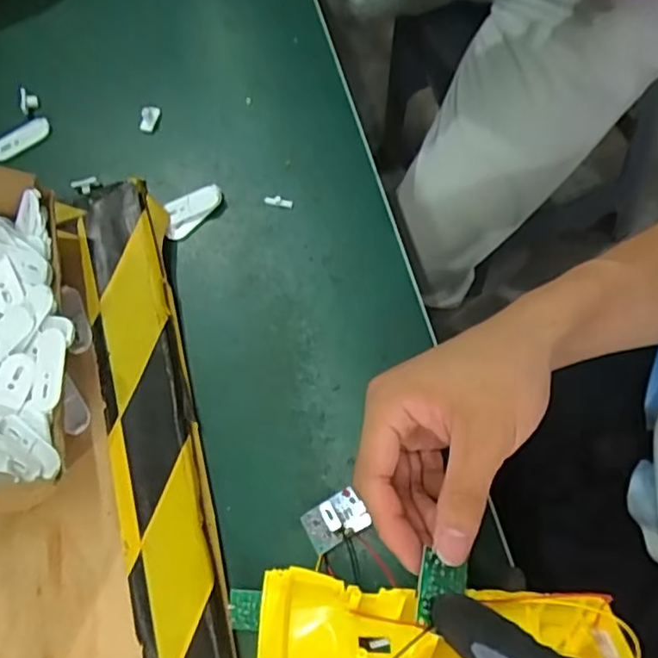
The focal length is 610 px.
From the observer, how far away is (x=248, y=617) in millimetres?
336

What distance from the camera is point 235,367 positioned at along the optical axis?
0.396 m

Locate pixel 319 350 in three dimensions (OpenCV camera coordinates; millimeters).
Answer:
(-6, 14, 392)

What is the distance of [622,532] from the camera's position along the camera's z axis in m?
0.433

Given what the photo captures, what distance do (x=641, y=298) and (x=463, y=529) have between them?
168 millimetres

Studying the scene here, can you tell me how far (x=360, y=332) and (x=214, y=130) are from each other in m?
0.200

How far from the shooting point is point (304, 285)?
410mm

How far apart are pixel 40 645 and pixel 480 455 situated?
0.275m

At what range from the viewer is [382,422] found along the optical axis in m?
0.289

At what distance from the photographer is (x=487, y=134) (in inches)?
24.54

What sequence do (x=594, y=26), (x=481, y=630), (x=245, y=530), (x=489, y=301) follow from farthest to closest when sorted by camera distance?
(x=489, y=301)
(x=594, y=26)
(x=245, y=530)
(x=481, y=630)

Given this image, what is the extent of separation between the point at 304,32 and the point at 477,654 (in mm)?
438

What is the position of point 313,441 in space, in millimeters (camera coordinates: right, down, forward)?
(-9, 69, 375)

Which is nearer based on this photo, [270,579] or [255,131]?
[270,579]

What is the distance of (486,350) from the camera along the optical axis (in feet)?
0.960

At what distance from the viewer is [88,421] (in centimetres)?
38.5

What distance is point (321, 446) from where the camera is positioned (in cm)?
37.3

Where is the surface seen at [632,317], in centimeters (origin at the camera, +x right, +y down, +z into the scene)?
(17.0, -0.6, 34.2)

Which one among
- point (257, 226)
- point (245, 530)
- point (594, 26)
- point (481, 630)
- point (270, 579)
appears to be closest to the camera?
point (481, 630)

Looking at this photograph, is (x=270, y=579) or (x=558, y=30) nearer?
(x=270, y=579)

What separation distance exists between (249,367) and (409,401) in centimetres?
14.1

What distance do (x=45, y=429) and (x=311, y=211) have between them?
0.223m

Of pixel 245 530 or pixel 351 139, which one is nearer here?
pixel 245 530
